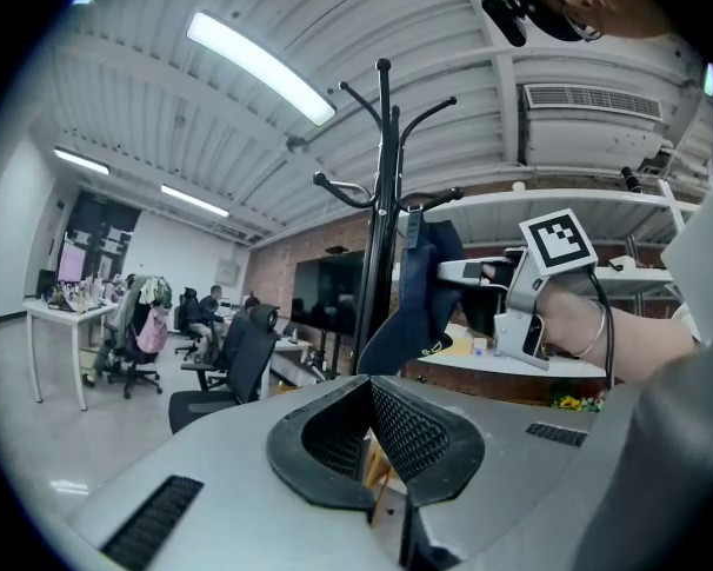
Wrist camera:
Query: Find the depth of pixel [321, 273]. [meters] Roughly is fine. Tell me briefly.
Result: The distance from the camera to pixel [321, 273] is 1.7 m.
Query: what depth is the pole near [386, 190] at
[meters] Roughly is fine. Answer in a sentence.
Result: From where the picture was taken, the pole near [386, 190] is about 0.3 m away.
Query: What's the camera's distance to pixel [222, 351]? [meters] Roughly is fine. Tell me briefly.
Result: Judging by eye, pixel [222, 351] is 1.7 m from the camera.
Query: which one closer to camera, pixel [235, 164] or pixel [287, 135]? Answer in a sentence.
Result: Of pixel [235, 164] and pixel [287, 135], the one in front from the camera's view is pixel [287, 135].
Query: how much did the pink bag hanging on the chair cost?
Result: can't tell from the photo
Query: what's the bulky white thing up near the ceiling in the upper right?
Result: it looks like an air conditioning unit with a vent grille.
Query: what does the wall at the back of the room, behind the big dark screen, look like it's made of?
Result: reddish brick
